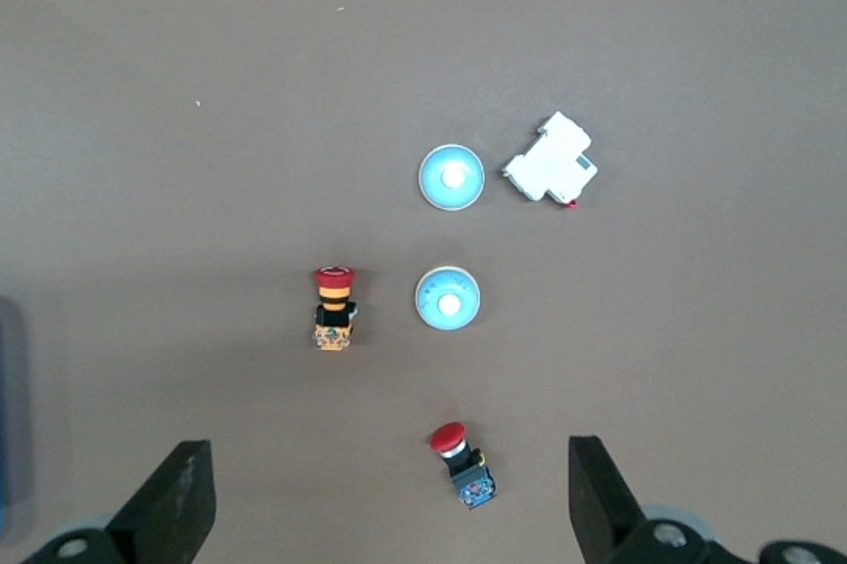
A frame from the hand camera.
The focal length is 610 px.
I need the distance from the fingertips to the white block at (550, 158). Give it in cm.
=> approx. 43.8 cm
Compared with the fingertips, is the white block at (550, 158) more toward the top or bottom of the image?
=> top
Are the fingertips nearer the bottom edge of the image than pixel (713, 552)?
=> no
